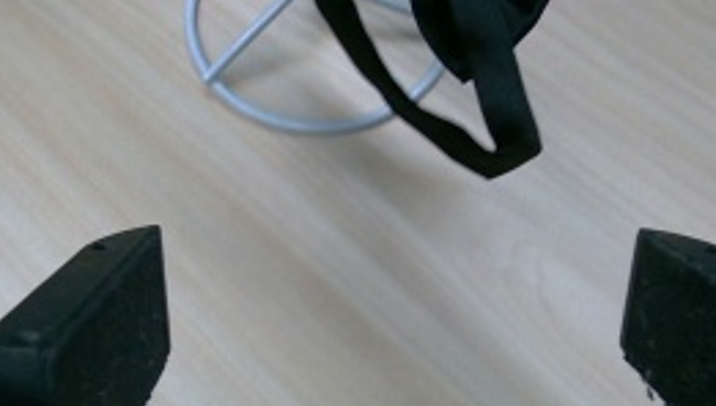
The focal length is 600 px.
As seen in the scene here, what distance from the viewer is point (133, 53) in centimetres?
29.5

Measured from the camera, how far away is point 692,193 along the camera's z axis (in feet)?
0.883

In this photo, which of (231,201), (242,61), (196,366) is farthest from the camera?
(242,61)

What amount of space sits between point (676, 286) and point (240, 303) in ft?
0.642

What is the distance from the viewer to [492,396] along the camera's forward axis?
0.242 m

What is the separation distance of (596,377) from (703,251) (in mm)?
176

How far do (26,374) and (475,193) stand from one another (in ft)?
0.746

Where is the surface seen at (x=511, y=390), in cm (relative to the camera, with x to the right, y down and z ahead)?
(6.3, 7.7, 24.3)

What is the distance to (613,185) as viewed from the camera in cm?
27.1

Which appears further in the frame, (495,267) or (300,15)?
(300,15)

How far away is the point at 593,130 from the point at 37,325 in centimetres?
26.3

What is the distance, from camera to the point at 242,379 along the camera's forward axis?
9.60 inches

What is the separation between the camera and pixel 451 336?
250mm

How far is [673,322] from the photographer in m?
0.088

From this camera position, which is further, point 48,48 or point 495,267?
point 48,48

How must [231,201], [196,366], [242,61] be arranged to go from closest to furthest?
[196,366] < [231,201] < [242,61]

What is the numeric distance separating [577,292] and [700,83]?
12.1 centimetres

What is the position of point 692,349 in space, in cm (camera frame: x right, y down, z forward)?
(4.7, 2.1, 8.4)

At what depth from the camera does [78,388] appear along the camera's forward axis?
68 millimetres

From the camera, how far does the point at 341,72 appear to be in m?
0.290

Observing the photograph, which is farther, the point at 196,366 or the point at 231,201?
the point at 231,201

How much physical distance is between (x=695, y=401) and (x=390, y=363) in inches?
6.73

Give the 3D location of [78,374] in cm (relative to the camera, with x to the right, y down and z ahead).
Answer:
(-3.3, 2.0, 6.8)
